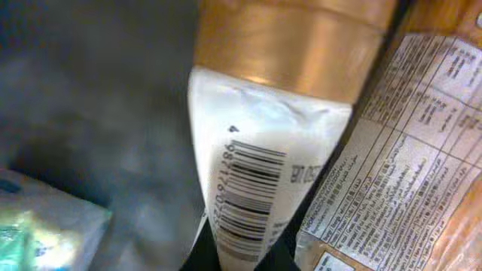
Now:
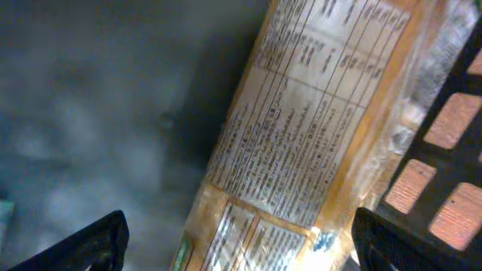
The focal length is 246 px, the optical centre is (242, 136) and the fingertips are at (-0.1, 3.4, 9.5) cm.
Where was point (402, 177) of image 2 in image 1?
out of view
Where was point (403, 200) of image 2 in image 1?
out of view
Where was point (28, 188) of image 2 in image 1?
[125, 200]
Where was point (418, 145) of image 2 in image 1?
out of view
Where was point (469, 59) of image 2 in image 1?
out of view
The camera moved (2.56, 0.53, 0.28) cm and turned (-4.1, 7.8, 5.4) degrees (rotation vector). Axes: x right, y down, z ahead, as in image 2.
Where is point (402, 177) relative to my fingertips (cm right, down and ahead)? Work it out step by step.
In image 1: out of view, so can't triangulate
Depth by eye ≈ 11.6 cm
Right of the camera ≈ 7.7 cm
Down from the camera ≈ 2.0 cm
From the fingertips = (right, down, depth) − fingertips = (7.7, 2.0, 11.6) − (-0.1, 3.4, 9.5) = (7.8, -1.4, 2.1) cm
Would closing now pinch that exact spot? no
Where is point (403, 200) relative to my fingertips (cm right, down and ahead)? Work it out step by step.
In image 1: out of view, so can't triangulate
Depth by eye ≈ 11.3 cm
Right of the camera = (x − centre x) × depth ÷ focal length = (403 − 242) × 11.3 ÷ 246 = 7.4 cm
Down from the camera = (y − centre y) × depth ÷ focal length = (200 − 136) × 11.3 ÷ 246 = 2.9 cm
From the fingertips = (right, down, depth) − fingertips = (7.4, 2.9, 11.3) − (-0.1, 3.4, 9.5) = (7.5, -0.5, 1.8) cm
Would closing now pinch that exact spot? no
